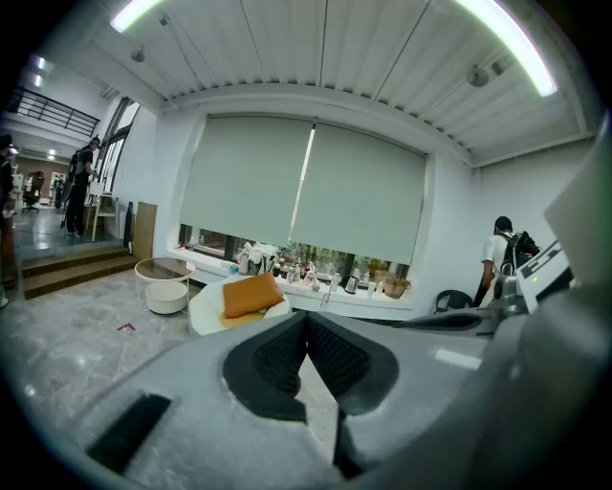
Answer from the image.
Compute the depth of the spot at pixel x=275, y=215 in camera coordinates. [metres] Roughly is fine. 1.79
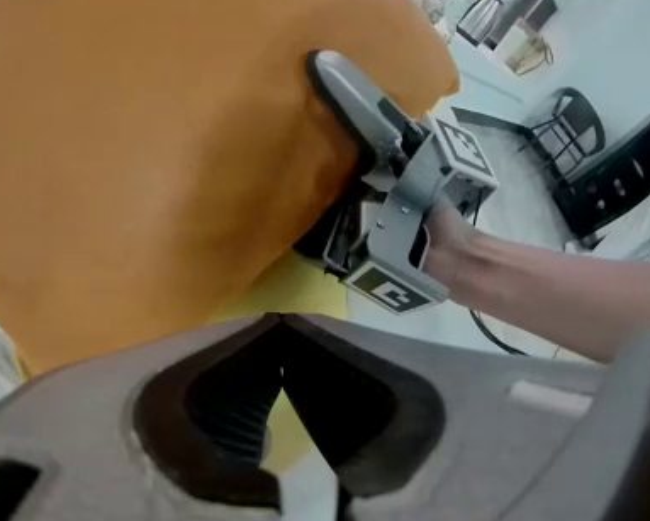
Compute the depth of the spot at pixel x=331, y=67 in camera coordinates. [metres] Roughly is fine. 0.13
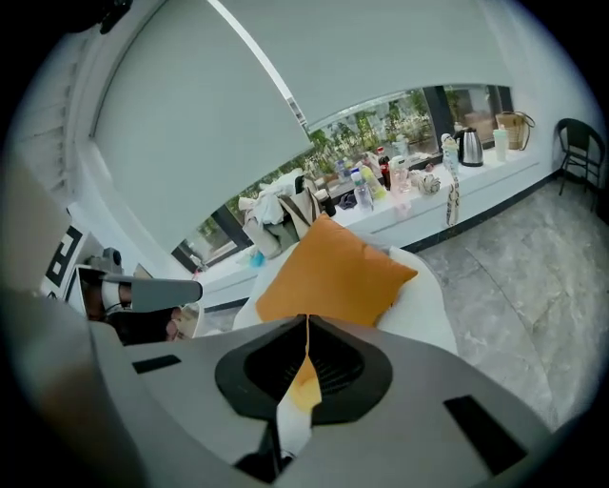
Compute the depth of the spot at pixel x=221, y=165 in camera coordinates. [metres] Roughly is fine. 0.72
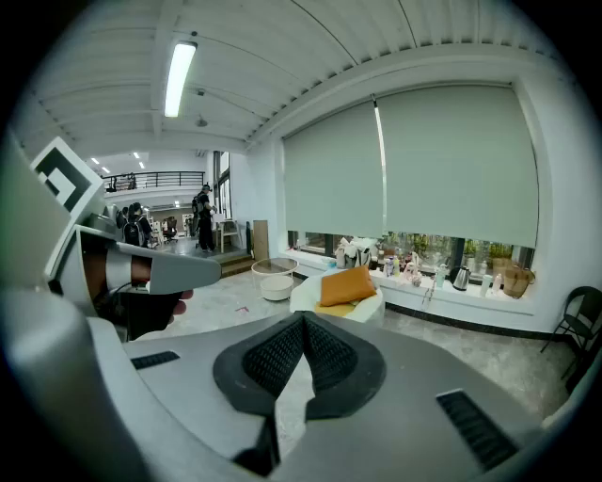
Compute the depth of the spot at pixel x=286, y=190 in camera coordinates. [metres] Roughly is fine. 2.61
